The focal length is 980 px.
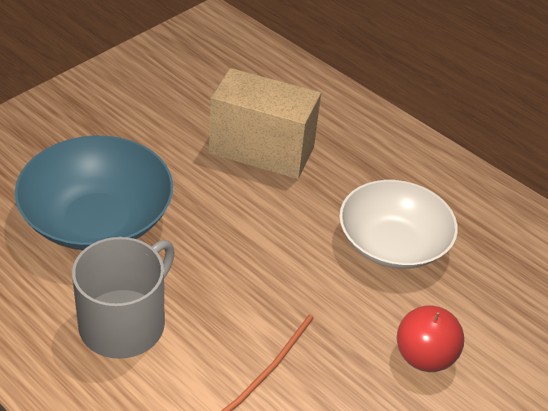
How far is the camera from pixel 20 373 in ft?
3.18

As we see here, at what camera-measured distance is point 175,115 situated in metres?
1.27

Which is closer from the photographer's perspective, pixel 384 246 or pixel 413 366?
pixel 413 366

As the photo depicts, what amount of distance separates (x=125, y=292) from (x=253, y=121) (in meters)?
0.26

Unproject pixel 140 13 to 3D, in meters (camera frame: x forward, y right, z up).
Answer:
(2.761, -0.378, 0.545)

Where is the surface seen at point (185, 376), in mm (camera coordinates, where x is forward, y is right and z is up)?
(982, -89, -172)

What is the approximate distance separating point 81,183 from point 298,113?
26.9 cm

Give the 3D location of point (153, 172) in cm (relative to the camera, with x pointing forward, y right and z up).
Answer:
(114.1, -14.1, 3.9)

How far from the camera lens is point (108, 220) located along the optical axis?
1121 mm

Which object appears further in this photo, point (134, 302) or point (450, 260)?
point (450, 260)

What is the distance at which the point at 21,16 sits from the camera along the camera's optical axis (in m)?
2.71

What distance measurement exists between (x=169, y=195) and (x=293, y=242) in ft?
0.50

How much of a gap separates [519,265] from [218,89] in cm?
40.7

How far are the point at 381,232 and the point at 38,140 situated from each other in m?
0.44

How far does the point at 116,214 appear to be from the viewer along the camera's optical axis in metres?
1.13

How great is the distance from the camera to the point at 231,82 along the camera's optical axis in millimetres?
1178

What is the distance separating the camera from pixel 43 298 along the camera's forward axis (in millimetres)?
1039

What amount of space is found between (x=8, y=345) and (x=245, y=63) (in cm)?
55.0

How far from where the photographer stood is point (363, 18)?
2819 millimetres

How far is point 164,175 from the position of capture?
112.5 centimetres
